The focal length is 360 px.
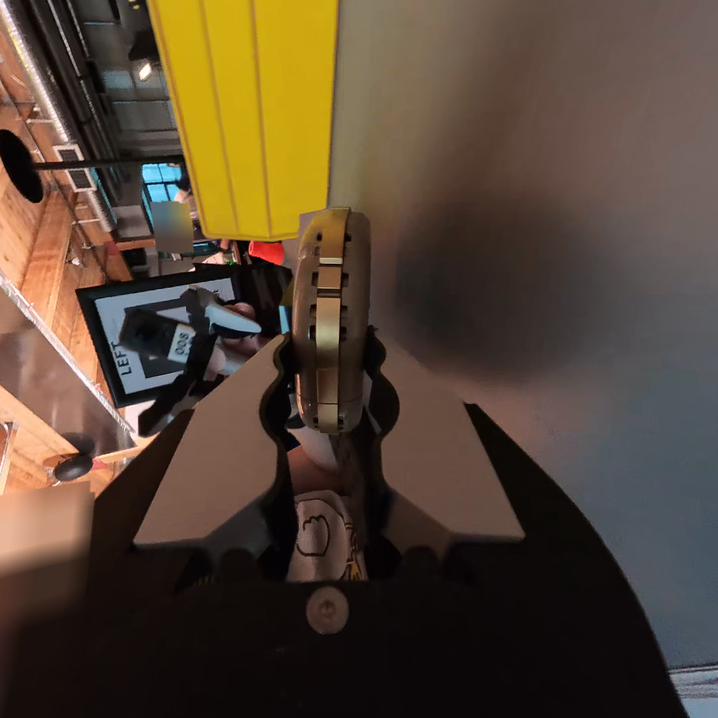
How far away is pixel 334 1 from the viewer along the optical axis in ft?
0.664

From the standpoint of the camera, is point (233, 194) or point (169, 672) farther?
point (233, 194)

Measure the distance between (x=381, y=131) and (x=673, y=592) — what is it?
213 millimetres

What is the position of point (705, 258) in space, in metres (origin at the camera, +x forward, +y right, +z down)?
(0.076, 0.068, -0.020)

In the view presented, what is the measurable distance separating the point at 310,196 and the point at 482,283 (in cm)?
19.5

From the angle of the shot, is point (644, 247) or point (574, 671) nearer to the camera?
point (574, 671)

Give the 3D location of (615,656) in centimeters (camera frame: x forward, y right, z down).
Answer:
(5.1, 3.5, 4.1)

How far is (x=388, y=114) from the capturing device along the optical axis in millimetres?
179

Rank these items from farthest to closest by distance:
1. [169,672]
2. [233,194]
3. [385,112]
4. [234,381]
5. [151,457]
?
[233,194]
[385,112]
[234,381]
[151,457]
[169,672]

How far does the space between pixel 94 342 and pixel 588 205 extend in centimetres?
81.5

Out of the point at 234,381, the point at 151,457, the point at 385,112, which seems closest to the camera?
the point at 151,457

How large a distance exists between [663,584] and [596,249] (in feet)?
0.284

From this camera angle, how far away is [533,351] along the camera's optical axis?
12.1 centimetres

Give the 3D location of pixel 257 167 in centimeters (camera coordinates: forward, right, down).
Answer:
(24.7, -7.3, -13.5)

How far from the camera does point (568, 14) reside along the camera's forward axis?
9.1 centimetres

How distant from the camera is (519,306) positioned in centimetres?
12.3

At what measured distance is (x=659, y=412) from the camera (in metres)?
0.089

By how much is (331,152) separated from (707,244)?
0.823 ft

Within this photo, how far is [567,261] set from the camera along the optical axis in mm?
104

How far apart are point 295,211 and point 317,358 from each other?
20.6 centimetres

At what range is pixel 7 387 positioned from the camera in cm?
306.9

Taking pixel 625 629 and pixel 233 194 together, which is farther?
pixel 233 194

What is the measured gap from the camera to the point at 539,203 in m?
0.109
